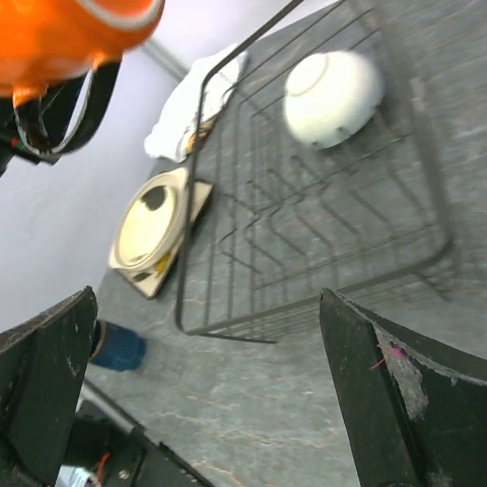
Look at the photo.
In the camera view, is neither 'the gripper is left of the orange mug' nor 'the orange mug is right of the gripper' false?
no
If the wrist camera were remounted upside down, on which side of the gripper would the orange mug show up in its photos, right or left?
right
